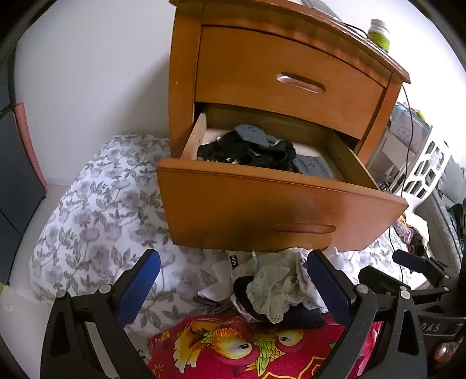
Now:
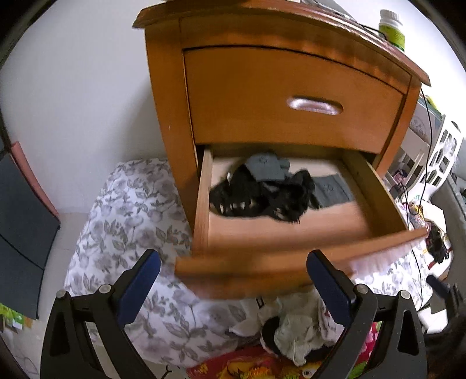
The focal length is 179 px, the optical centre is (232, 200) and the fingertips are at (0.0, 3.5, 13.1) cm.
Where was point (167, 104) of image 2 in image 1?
[180, 65]
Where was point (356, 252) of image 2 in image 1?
[334, 185]
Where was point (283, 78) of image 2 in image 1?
[276, 58]
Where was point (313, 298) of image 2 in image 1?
[291, 252]
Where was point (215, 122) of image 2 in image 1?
[215, 86]
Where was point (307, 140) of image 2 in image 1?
[292, 113]
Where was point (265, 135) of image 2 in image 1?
[256, 103]
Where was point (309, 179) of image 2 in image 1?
[292, 148]
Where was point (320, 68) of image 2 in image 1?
[308, 54]
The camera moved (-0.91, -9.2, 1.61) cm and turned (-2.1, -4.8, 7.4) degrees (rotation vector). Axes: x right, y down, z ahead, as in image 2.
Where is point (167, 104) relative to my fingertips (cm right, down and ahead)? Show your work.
Match in image 1: (180, 65)
Lens distortion: too large to triangulate
Depth ≈ 20.9 cm
Right of the camera ≈ -8.9 cm
Down from the camera ≈ -13.2 cm
Offset = (right, down, depth) - fingertips = (-8.9, -13.2, 20.9) - (0.0, 3.5, 13.1) = (-8.9, -16.7, 7.8) cm
If I closed now, would that point be between the fingertips? no
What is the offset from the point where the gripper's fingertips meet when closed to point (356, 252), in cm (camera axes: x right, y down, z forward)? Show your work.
Match in image 1: (334, 185)
Lens distortion: too large to triangulate
Depth ≈ 15.0 cm
Right of the camera ≈ 13.1 cm
Down from the camera ≈ 5.5 cm
Offset = (right, down, depth) - fingertips = (13.1, 5.5, 15.0) - (0.0, 3.5, 13.1) = (13.1, 2.0, 1.9) cm
If I closed now, would that point be between the fingertips? no
